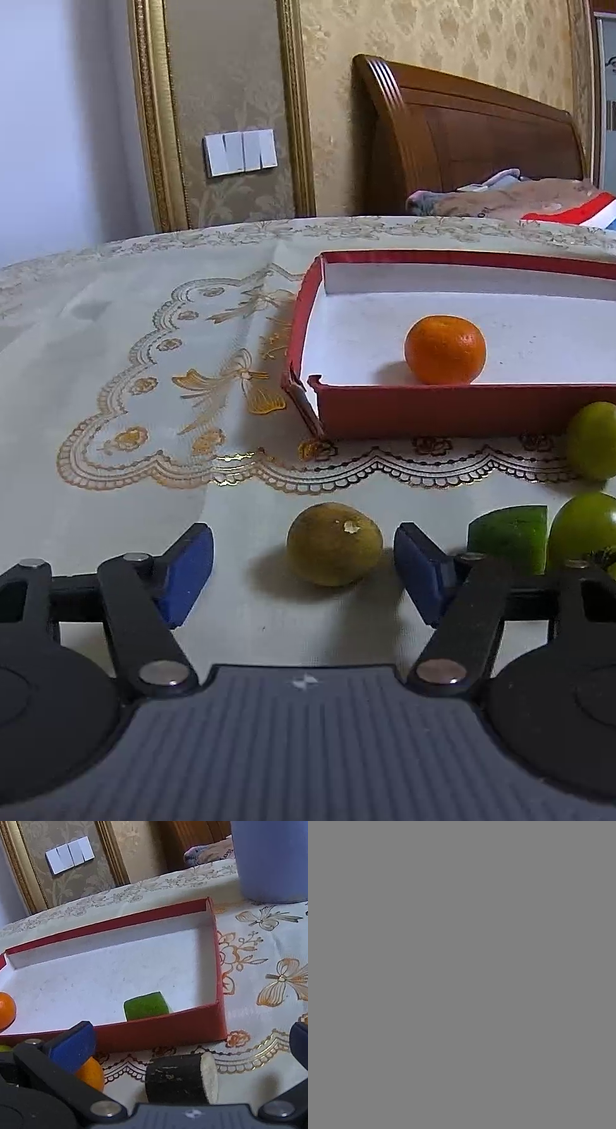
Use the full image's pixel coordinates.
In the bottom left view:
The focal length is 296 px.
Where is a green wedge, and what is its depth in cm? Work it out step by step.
Position in the image: (146, 1005)
Edges: (124, 1012), (166, 1001)
Apparent size = sqrt((166 - 124)**2 + (1012 - 1001)**2) = 43 px
Real size ~ 3.1 cm
Depth = focal length * real size / apparent size = 296 * 3.1 / 43 = 21.3 cm
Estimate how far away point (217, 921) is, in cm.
36.1
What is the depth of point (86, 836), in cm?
99.2
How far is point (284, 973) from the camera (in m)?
0.242
